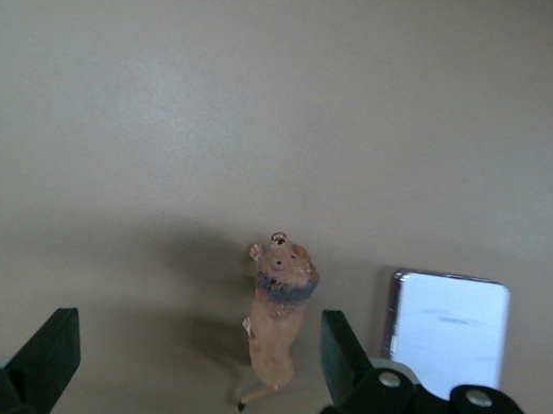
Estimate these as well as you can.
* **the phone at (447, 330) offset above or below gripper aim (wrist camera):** 2 inches down
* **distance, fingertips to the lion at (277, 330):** 4 inches
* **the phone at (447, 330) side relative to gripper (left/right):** right
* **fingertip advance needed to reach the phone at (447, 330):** 4 inches
